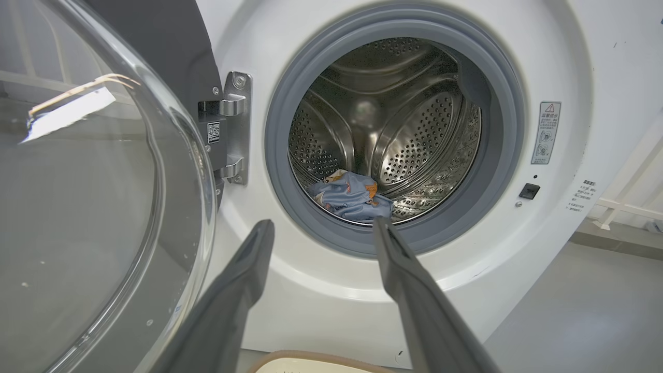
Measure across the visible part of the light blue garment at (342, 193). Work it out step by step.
Actual size ≈ 16.4 cm
Edges: (312, 184), (392, 208)
Apparent size = √((392 - 312)² + (208 - 184)²) = 84 px
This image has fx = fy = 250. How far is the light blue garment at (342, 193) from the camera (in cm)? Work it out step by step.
Depth = focal length · actual size / apparent size = 250 · 16.4 / 84 = 48.8 cm
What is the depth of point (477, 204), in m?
0.361
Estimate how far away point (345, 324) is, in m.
0.446
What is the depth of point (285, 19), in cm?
25.8
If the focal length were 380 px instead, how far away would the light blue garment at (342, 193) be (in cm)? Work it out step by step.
Depth = focal length · actual size / apparent size = 380 · 16.4 / 84 = 74.2 cm
